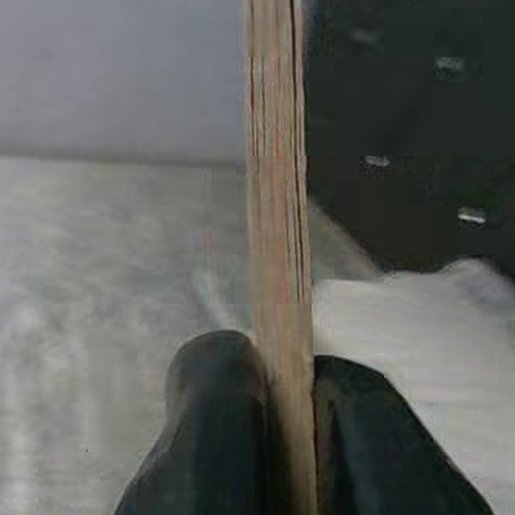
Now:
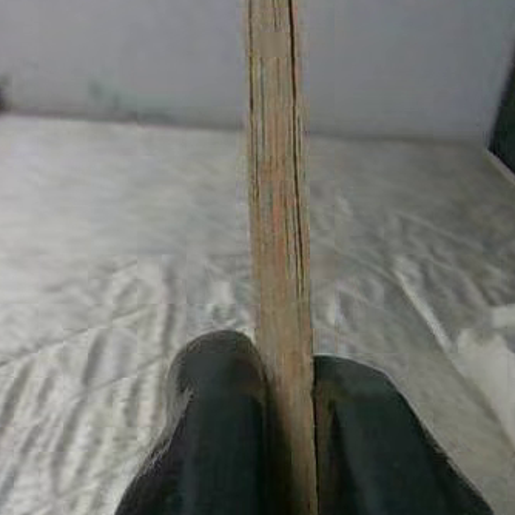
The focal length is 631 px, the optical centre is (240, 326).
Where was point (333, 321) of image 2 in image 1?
[138, 333]
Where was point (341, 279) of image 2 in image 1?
[147, 294]
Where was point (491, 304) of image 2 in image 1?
hidden
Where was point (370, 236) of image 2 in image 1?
[173, 253]
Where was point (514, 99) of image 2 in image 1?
hidden
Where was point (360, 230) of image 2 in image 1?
[163, 248]
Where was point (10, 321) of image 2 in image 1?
out of view
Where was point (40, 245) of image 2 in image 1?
out of view
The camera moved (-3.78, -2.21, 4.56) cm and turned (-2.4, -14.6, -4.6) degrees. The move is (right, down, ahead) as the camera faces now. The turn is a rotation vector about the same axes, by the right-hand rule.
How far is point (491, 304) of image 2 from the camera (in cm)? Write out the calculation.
In image 1: hidden, so can't triangulate
Depth by eye ≈ 84.5 cm
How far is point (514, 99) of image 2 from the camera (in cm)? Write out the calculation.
In image 1: hidden, so can't triangulate
Depth by eye ≈ 123.7 cm
